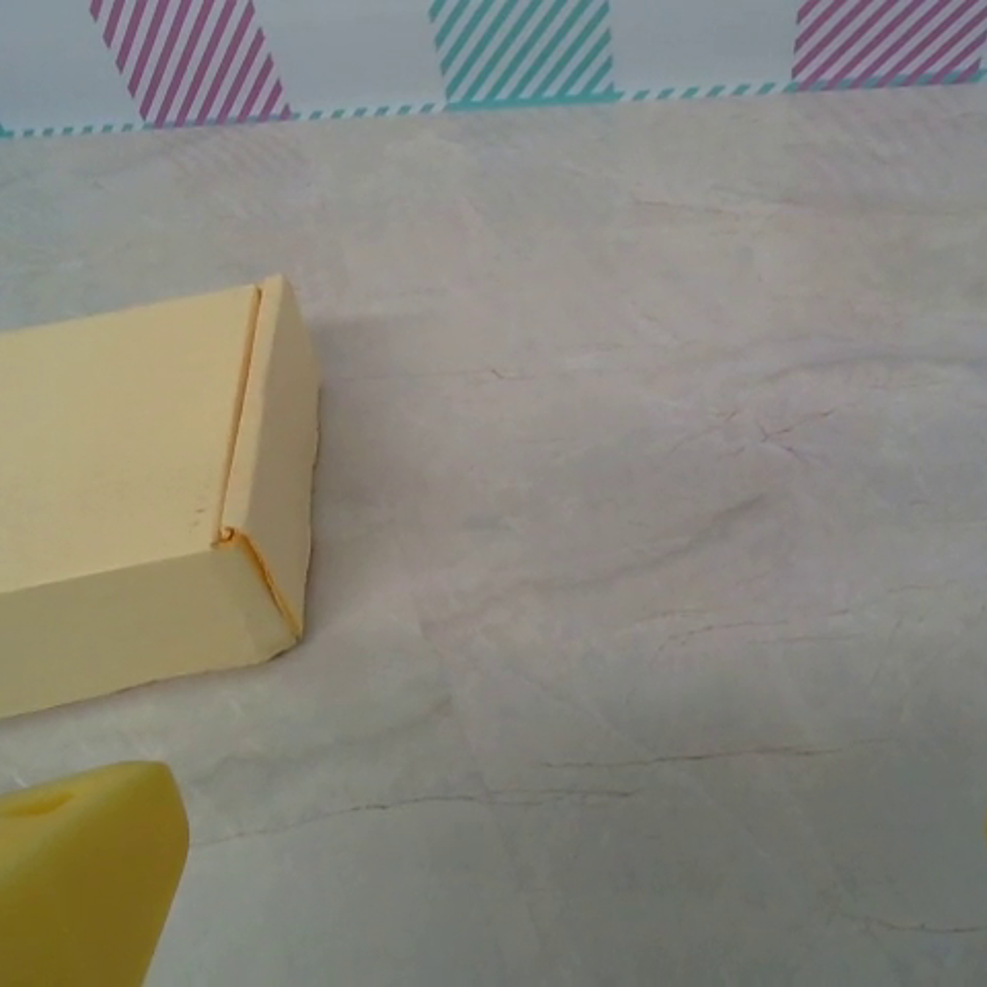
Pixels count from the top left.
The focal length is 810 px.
Which way must you shift to be aligned with the tan box near (118, 461): left or right? Tell me briefly. Answer: Looks like left.
What forward distance along the gripper's axis separates the fingertips from the tan box near (118, 461)? Tell me briefly. Answer: Approximately 10.3cm.
